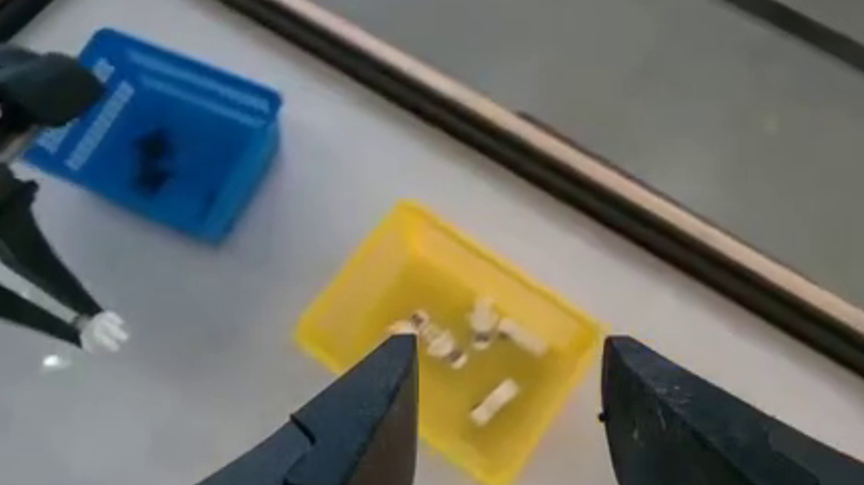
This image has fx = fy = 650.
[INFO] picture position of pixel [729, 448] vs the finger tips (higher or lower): lower
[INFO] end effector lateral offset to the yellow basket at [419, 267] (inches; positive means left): +1.6
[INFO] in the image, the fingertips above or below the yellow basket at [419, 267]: below
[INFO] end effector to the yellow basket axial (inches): 12.8
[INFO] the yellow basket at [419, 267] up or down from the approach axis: down
